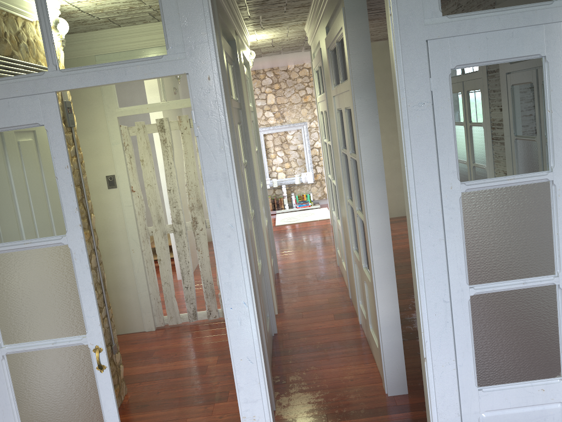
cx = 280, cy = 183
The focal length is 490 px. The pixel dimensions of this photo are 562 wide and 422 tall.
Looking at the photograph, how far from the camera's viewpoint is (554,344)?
2028 millimetres

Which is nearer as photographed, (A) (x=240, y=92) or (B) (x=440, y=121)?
(B) (x=440, y=121)

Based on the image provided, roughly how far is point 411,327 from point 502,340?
235 centimetres

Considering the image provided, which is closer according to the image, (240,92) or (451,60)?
(451,60)

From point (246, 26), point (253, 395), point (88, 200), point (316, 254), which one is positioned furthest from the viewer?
point (316, 254)

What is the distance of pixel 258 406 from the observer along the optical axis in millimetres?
2040

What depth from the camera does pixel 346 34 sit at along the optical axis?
3027mm

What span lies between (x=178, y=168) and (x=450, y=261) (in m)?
5.25

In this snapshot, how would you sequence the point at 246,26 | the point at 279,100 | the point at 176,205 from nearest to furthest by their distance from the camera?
the point at 176,205 → the point at 246,26 → the point at 279,100

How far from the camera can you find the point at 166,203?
642 centimetres

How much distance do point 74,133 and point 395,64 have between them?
2.51m

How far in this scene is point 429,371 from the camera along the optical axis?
2032 mm

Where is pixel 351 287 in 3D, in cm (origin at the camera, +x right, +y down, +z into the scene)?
(71, 105, 491)

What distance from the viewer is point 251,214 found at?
13.5 feet

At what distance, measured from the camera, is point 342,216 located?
16.0ft

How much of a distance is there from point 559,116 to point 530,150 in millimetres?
163

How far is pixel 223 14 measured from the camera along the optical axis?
131 inches

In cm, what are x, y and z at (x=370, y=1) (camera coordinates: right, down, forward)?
(90, -183, 490)

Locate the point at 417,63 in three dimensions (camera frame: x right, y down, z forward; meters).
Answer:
(0.52, -0.46, 1.85)

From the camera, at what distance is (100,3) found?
1847 millimetres

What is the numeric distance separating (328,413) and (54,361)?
1.89 metres

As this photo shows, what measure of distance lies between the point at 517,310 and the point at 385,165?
6.42 m

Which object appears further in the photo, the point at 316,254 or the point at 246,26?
the point at 316,254
